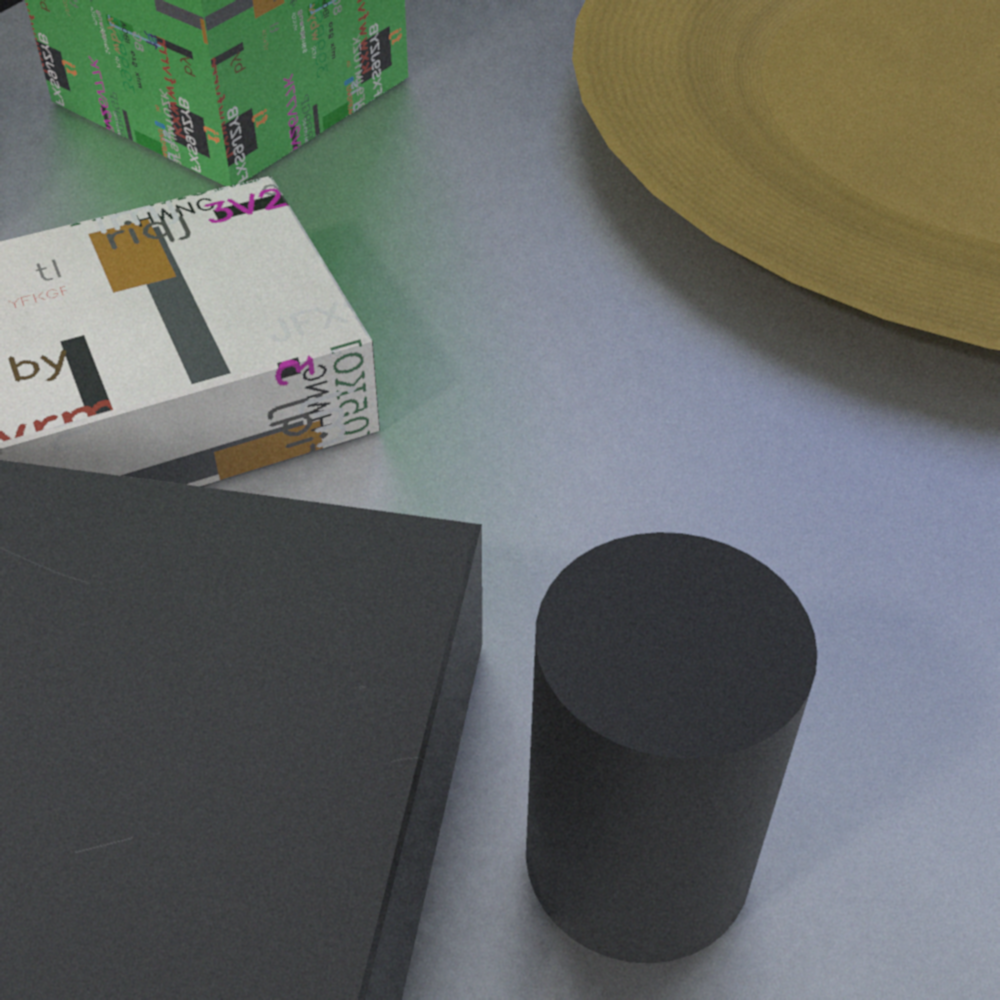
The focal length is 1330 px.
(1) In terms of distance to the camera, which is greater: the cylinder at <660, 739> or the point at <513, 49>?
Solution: the point at <513, 49>
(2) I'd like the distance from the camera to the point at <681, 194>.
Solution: approximately 33.1 centimetres
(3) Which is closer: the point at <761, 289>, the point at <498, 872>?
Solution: the point at <498, 872>
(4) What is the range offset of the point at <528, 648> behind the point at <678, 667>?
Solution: approximately 7.6 centimetres
